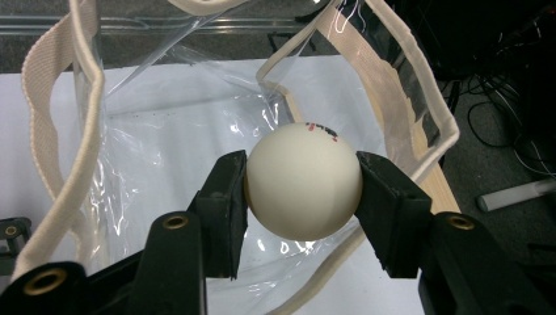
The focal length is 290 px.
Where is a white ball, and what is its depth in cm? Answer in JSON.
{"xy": [303, 179], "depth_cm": 8.2}
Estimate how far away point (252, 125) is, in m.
0.364
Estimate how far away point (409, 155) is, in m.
0.204
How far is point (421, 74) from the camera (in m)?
0.214
